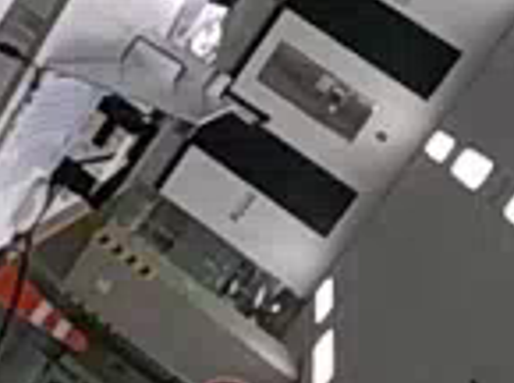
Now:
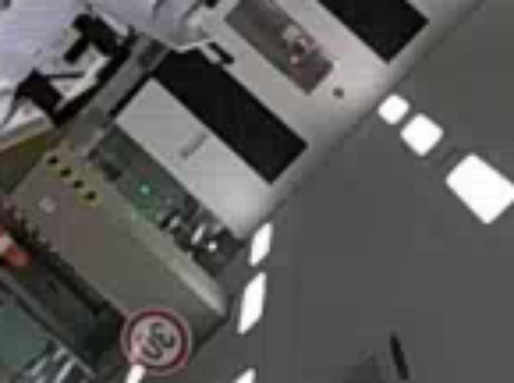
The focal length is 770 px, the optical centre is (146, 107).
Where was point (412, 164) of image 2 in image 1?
[467, 200]
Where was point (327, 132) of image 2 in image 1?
[376, 178]
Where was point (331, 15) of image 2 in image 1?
[362, 60]
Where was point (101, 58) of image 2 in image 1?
[128, 138]
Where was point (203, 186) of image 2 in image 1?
[258, 247]
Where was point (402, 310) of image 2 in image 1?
[478, 353]
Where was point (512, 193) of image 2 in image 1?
out of view
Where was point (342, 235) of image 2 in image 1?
[405, 282]
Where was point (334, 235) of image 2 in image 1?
[398, 283]
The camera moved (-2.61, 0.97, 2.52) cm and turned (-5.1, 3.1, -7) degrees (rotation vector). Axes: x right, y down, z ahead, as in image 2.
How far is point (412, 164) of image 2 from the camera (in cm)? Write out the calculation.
Same point in image 1: (467, 200)
Lens distortion: small
Without the rotation = (467, 200) rotated by (5.1, -3.1, 7) degrees = (408, 165)
Shift in x = 408 − 412 = -4 px, too small to triangulate
Estimated depth ≈ 694.2 cm
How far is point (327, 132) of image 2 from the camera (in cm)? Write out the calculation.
Same point in image 1: (376, 178)
Lens distortion: small
Without the rotation = (376, 178) rotated by (5.1, -3.1, 7) degrees = (324, 133)
Shift in x = 324 − 327 = -3 px, too small to triangulate
Estimated depth ≈ 1024.4 cm
